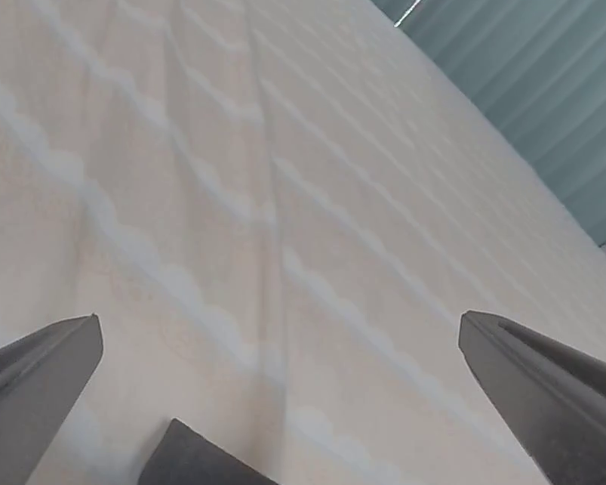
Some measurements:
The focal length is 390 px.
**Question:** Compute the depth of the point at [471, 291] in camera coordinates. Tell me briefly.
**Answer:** 38.3 cm or so.

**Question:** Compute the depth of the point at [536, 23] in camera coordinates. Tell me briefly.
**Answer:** 119.3 cm or so.

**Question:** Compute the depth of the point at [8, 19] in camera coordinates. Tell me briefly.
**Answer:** 17.9 cm or so.

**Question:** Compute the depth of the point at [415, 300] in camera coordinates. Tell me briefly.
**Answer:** 31.3 cm or so.

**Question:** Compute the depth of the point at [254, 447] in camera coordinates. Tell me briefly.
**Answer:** 17.2 cm or so.

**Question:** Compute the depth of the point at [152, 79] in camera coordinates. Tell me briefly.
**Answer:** 23.8 cm or so.

